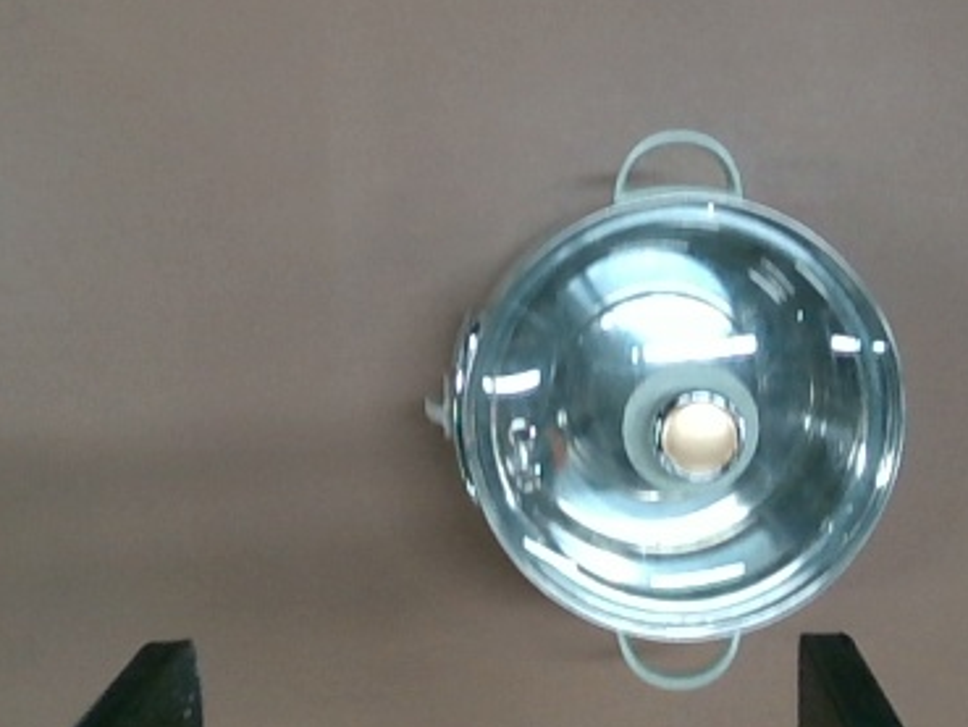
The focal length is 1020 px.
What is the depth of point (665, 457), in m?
0.499
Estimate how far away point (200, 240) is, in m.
0.671
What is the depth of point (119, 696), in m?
0.131
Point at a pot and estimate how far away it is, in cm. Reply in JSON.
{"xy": [670, 410], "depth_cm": 50.0}
